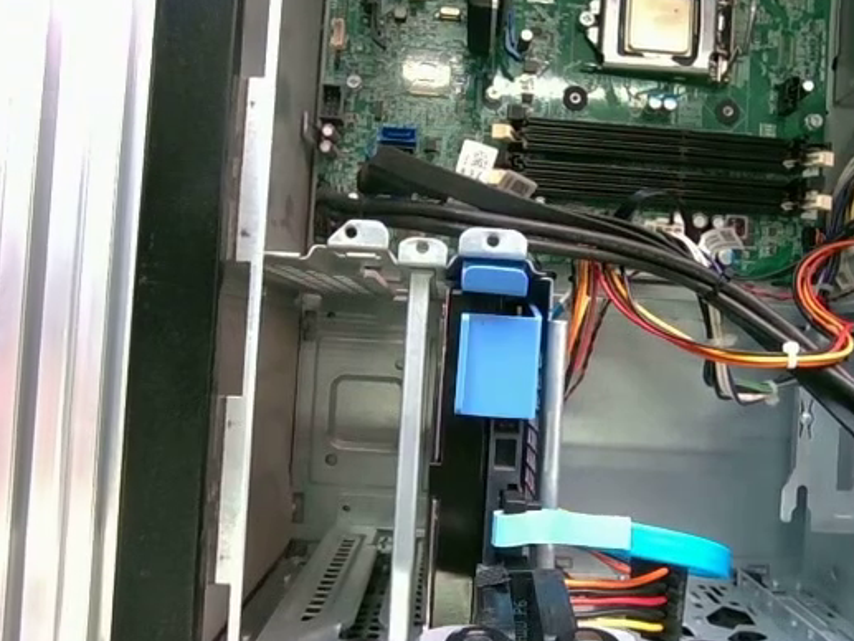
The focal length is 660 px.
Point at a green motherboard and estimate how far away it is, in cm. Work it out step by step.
Position in the image: (400, 65)
Edges: (324, 60), (828, 60)
Size in the image = 828 - 324 = 504 px
Actual size ≈ 24.7 cm
Depth = focal length × actual size / size in the image = 660 × 24.7 / 504 = 32.3 cm
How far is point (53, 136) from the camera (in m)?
0.316
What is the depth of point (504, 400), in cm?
16.6
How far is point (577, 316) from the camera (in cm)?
25.6
